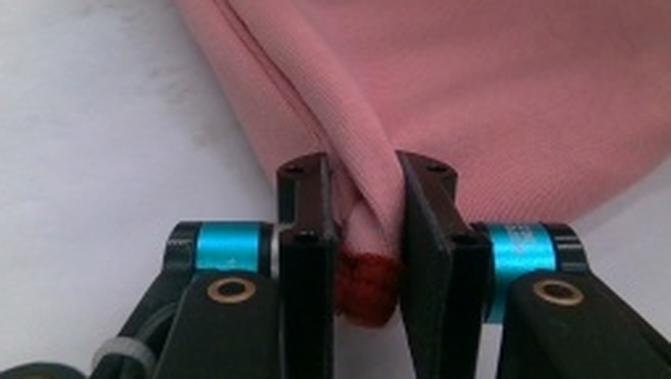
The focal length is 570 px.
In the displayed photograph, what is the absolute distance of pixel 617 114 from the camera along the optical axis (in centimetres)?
14.6

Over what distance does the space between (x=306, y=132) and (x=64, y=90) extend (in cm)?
7.5

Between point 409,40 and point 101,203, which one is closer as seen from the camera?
point 101,203

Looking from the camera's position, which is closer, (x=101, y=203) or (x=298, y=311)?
(x=298, y=311)

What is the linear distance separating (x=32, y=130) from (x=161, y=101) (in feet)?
0.11

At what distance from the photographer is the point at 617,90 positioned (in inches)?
6.04

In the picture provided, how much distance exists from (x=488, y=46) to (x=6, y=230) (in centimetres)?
13.2

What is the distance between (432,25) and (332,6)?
2.9cm

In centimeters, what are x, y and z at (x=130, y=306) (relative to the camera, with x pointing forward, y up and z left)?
(11.4, -2.4, 4.2)

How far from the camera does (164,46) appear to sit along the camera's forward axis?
15.8 cm

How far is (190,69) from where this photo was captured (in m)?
0.15

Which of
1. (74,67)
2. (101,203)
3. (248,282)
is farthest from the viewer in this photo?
(74,67)

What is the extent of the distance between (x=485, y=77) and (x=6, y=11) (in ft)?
0.45

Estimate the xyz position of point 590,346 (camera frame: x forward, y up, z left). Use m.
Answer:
(0.064, -0.017, -0.028)

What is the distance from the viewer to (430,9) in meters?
0.17

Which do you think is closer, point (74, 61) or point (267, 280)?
point (267, 280)

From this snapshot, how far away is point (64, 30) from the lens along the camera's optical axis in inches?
6.24

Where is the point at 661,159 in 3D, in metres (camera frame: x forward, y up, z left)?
(0.143, 0.007, -0.080)

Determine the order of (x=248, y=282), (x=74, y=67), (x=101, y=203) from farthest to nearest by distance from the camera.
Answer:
1. (x=74, y=67)
2. (x=101, y=203)
3. (x=248, y=282)

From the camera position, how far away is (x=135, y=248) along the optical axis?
0.398 feet

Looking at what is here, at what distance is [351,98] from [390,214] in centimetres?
2.4

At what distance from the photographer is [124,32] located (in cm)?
16.0

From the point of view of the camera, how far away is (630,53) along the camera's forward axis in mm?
164
